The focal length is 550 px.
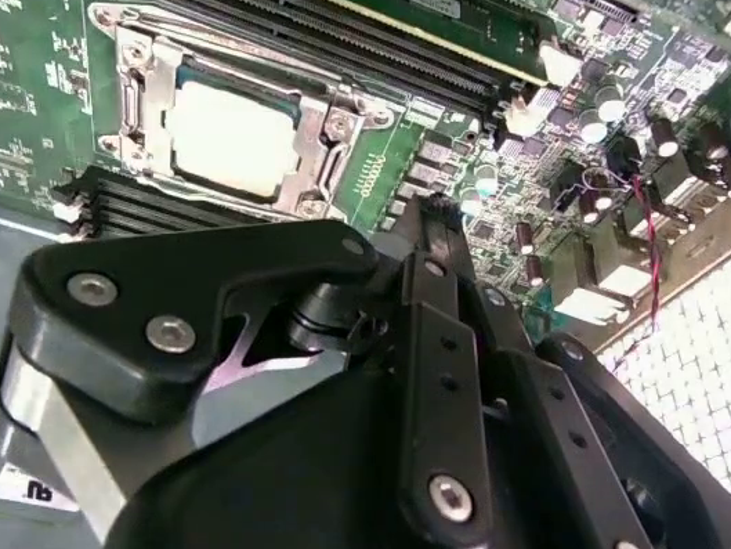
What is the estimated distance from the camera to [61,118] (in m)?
0.210

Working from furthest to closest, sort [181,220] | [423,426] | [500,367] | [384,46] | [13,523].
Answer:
1. [181,220]
2. [13,523]
3. [384,46]
4. [500,367]
5. [423,426]

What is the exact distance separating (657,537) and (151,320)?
0.085 meters

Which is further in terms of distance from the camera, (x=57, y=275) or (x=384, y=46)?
(x=384, y=46)

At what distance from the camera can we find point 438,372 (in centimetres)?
8.3

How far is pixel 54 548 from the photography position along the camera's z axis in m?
0.193

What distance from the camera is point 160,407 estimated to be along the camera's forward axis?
0.235 feet

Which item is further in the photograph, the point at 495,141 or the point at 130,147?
the point at 130,147

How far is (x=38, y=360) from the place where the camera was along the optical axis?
0.072 m

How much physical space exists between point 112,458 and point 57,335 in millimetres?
17

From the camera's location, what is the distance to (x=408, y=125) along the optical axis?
0.627 ft

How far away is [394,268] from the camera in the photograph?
124 millimetres

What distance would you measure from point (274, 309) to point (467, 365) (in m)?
0.043

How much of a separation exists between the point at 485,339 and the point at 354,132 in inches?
4.22

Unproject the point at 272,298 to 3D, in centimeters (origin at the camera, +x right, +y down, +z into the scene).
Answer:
(-1.7, 0.4, 10.0)

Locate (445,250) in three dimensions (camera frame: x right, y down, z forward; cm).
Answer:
(2.0, -0.6, 13.5)

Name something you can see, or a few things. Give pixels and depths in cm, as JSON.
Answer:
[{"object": "cpu cover", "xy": [322, 130], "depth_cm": 19.2}]

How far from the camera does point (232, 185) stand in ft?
0.707
